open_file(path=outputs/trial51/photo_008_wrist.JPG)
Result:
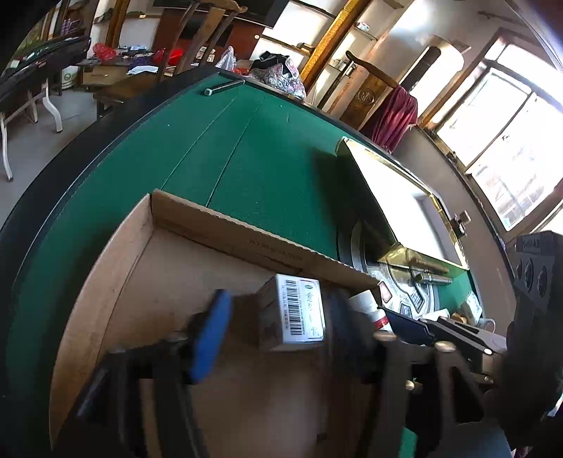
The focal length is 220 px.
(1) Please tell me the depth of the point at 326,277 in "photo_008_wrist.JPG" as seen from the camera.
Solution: Looks like 17.3 cm.
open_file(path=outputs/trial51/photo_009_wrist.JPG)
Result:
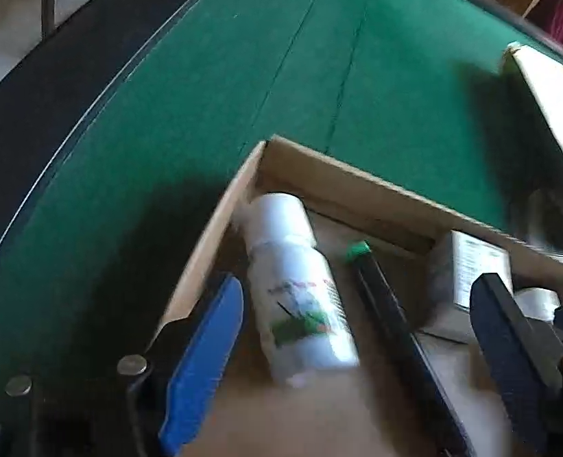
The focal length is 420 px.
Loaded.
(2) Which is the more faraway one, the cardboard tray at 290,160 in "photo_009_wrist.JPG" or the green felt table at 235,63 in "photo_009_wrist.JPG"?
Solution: The green felt table.
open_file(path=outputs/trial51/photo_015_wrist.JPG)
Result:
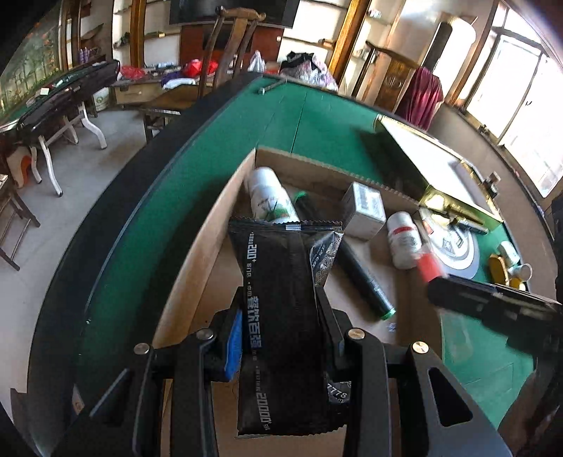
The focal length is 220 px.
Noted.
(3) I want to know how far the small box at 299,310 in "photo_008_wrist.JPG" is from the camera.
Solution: I'd say 12.7 cm.
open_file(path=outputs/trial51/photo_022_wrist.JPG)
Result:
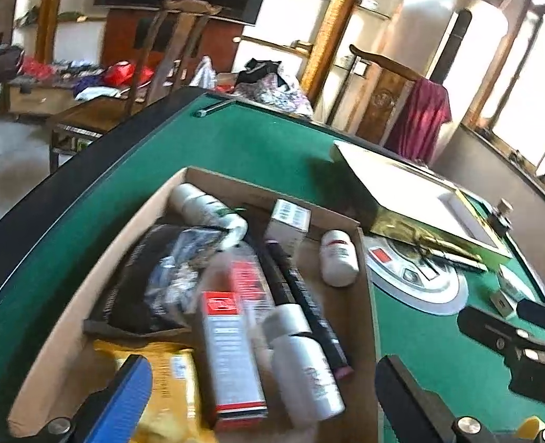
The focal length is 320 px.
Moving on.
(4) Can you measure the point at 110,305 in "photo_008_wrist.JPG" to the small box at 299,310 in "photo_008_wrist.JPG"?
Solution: Straight line: 12.4 cm.
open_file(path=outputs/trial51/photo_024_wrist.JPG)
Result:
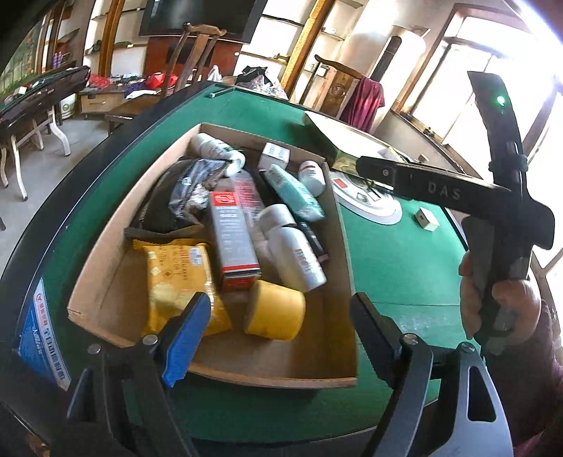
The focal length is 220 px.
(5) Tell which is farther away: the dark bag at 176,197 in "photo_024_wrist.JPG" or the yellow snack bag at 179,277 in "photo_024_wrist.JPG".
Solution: the dark bag
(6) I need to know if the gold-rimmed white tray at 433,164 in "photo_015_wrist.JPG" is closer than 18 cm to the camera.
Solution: no
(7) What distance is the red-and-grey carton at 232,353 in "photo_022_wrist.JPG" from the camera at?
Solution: Depth: 17.9 cm.
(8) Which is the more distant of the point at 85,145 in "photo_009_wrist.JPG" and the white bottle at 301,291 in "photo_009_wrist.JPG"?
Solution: The point at 85,145 in "photo_009_wrist.JPG" is further away.
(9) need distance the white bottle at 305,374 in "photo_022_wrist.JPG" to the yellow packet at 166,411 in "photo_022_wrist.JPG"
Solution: It's about 8.4 cm.
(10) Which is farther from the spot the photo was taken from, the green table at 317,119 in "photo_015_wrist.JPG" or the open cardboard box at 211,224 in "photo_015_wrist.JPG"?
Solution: It would be the green table.
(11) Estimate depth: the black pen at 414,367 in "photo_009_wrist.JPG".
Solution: 17.9 cm.
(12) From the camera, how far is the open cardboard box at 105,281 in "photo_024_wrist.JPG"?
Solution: Looks like 12.5 cm.
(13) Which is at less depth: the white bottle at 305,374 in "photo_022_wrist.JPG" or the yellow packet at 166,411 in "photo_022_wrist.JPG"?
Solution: Looks like the yellow packet.
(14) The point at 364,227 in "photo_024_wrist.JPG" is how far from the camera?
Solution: The point at 364,227 in "photo_024_wrist.JPG" sits about 30.7 cm away.
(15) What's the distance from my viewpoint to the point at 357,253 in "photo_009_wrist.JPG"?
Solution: Maybe 20.9 cm.
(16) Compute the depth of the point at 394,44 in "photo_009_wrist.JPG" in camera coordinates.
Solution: Its depth is about 34.7 cm.
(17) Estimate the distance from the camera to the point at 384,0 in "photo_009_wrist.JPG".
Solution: Depth: 38.9 cm.
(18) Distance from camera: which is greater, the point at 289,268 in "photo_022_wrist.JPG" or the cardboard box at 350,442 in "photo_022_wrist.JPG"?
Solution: the point at 289,268 in "photo_022_wrist.JPG"
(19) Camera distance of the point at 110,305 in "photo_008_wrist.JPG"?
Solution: Its depth is about 10.3 cm.
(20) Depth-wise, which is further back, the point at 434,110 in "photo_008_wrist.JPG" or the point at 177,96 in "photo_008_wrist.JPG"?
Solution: That would be the point at 434,110 in "photo_008_wrist.JPG".
